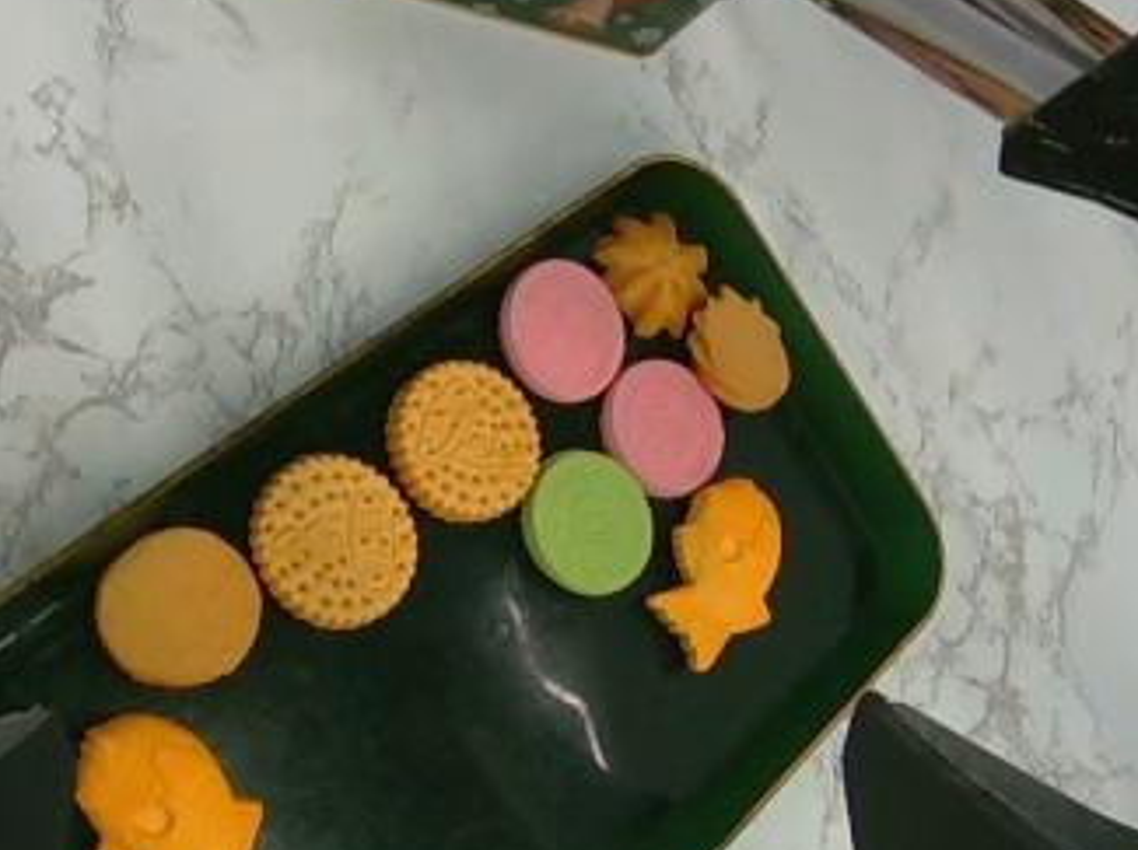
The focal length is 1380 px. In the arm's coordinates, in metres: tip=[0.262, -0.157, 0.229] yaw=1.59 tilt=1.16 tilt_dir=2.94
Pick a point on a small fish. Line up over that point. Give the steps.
Small fish: pixel (159, 806)
Where the gripper would land: (56, 825)
Gap right in the image ≈ 0.020 m
Gap up in the image ≈ 0.005 m
Image right, in the arm's axes = (cos(yaw), sin(yaw)) = (cos(1.59), sin(1.59)) = (-0.019, 1.000)
Image up, in the arm's axes = (-sin(yaw), cos(yaw)) = (-1.000, -0.019)
Move = gap right × image right + gap up × image up = 0.020 × (-0.019, 1.000) + 0.005 × (-1.000, -0.019) = (-0.005, 0.020) m
New position = tip + move = (0.262, -0.157) + (-0.005, 0.020) = (0.257, -0.137) m
Length of the move = √((-0.005)² + 0.020²) = 0.021 m
Lined up before the move (within 0.02 m)? 0.021 ≥ 0.02, so no
